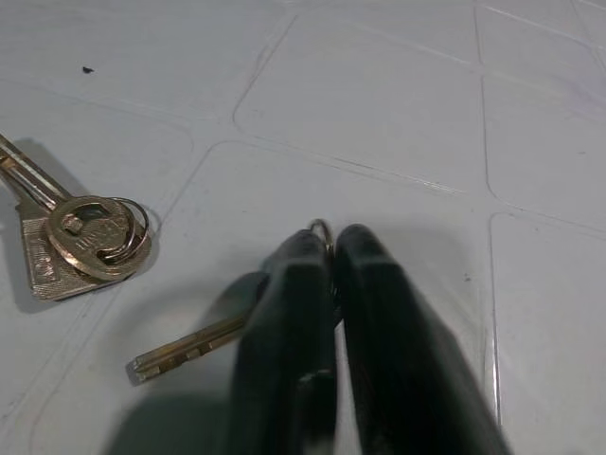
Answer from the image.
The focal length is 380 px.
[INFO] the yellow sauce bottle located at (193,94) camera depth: not found
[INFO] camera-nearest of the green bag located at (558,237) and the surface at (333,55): not in the image
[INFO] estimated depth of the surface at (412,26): 238 millimetres
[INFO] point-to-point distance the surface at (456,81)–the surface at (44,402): 224 millimetres
